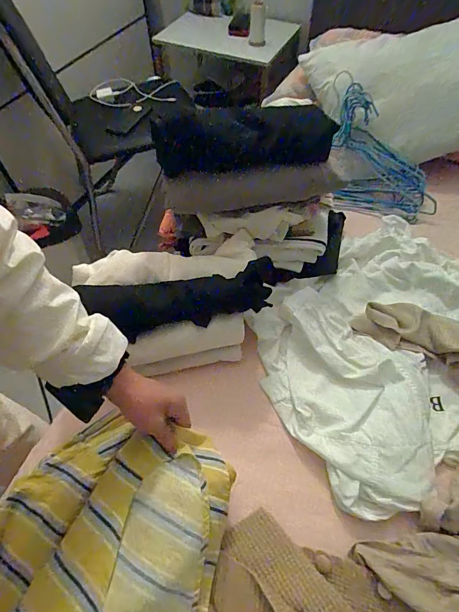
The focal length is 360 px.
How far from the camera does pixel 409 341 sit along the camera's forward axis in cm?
60.5

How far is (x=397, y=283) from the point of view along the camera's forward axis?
69.1 centimetres

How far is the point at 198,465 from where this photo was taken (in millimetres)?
462

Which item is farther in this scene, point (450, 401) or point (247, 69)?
point (247, 69)

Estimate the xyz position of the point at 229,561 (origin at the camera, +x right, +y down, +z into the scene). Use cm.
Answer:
(0.0, 32.5, 45.3)

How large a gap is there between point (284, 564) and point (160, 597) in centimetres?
15.8

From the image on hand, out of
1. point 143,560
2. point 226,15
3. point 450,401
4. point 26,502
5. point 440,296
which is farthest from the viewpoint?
point 226,15

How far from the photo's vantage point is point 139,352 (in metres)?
0.555

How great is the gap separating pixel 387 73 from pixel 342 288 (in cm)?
48.2

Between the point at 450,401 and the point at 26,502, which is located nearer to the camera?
the point at 26,502

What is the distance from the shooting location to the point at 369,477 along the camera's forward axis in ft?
1.613

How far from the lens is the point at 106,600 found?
38.9 cm

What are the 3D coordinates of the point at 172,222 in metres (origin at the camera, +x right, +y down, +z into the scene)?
(-0.104, -0.152, 0.652)

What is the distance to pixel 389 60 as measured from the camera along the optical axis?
2.498 feet

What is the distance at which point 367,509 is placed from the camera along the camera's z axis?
48.9 cm

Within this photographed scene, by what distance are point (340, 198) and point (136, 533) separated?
73.6 centimetres

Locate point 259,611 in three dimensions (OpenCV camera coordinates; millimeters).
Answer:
(36, 358, 418)

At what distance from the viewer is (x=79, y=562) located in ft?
1.353

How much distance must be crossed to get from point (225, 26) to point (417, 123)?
2.733 feet

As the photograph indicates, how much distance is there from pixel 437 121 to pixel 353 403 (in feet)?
2.091

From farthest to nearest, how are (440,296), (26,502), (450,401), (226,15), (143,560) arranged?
(226,15) > (440,296) > (450,401) > (26,502) > (143,560)

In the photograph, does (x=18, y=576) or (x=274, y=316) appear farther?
(x=274, y=316)

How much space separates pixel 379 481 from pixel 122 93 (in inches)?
50.31
